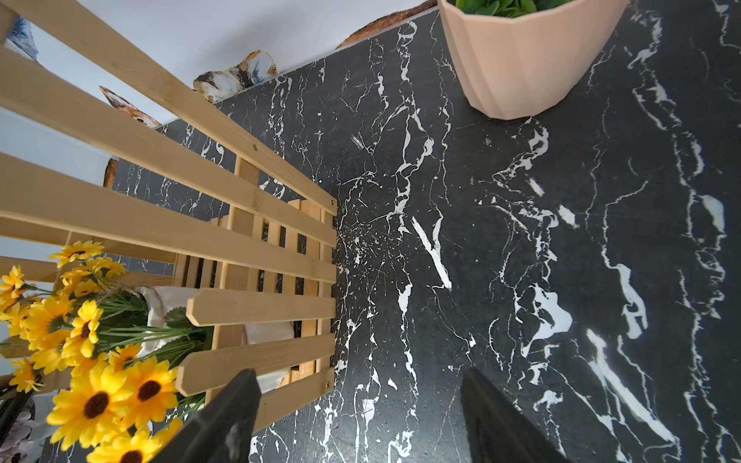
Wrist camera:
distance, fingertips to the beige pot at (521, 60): 22.2 centimeters.
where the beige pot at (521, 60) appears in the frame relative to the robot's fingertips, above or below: Above.
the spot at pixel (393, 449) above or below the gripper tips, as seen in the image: Below.
